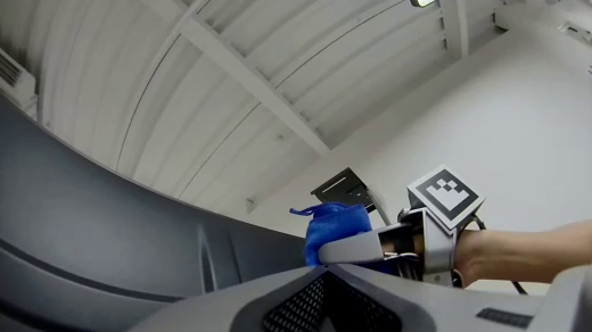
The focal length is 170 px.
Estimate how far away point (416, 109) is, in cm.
123.7
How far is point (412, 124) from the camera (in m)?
1.20
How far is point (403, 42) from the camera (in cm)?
105.0
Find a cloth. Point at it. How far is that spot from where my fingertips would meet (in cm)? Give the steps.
Where the fingertips would meet: pixel (325, 263), depth ≈ 11.0 cm
Cloth: pixel (338, 231), depth ≈ 19.3 cm
Ahead = object depth − fingertip depth = 19.3 − 11.0 = 8.3 cm
Right of the fingertips ≈ 2.1 cm
Down from the fingertips ≈ 0.1 cm
Distance = √(ahead² + right² + down²) = √(8.3² + 2.1² + 0.1²) = 8.6 cm
